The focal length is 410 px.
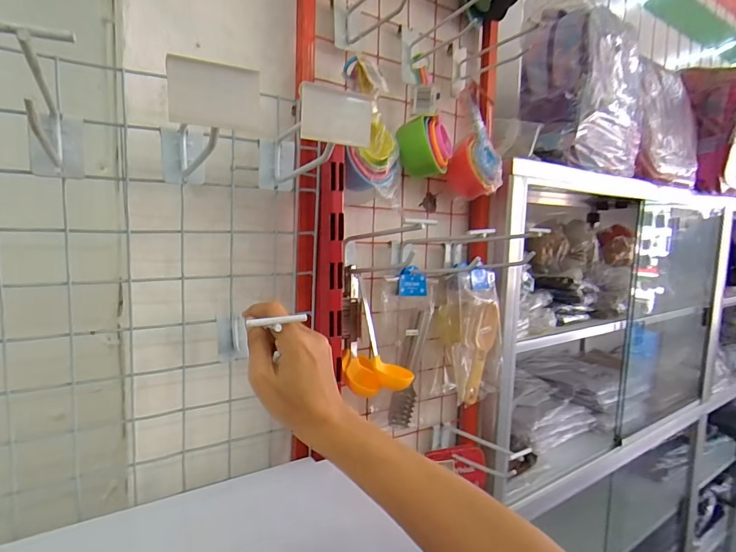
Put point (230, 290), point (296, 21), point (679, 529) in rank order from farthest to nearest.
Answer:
point (679, 529) → point (296, 21) → point (230, 290)

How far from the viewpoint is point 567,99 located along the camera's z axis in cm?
79.4

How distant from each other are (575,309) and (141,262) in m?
0.905

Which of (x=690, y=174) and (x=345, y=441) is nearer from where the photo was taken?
(x=345, y=441)

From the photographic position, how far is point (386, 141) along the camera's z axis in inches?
20.92

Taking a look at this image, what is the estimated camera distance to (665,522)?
1529mm

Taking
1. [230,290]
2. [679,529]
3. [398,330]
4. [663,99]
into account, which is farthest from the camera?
[679,529]

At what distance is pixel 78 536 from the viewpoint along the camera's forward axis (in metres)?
0.474

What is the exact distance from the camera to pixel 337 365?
50.4 cm

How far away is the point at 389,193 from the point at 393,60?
238mm

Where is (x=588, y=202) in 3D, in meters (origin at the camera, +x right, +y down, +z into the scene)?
(0.841, -0.280, 1.616)

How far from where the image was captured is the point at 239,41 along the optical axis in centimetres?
49.3

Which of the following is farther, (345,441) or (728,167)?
(728,167)

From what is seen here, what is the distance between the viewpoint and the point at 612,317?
3.345 feet

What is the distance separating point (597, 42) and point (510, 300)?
502 millimetres

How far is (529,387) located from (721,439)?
4.232 ft

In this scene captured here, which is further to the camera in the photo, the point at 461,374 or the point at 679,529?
the point at 679,529

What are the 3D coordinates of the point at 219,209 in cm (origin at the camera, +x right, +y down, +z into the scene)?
(-18.0, -8.0, 49.2)

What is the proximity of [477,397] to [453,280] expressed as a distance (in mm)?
188

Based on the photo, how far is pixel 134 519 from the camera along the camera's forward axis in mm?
466

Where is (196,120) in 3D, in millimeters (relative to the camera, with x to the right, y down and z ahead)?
(-119, -107, 281)

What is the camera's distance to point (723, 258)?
4.413ft

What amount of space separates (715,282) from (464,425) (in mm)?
1144
